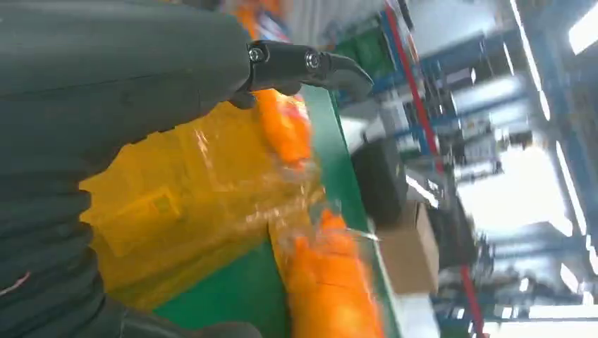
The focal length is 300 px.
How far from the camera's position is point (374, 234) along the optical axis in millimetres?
866

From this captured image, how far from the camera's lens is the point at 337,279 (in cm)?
40.7

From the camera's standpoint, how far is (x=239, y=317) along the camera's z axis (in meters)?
0.351

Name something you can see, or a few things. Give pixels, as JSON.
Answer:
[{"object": "sheet", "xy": [169, 211]}]

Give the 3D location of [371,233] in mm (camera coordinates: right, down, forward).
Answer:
(190, 177, 852)

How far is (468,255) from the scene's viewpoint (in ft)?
5.866

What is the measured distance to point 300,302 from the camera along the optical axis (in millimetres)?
396

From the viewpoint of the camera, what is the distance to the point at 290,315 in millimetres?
418

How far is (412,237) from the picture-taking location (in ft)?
2.777

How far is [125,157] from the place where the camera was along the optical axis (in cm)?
27.4
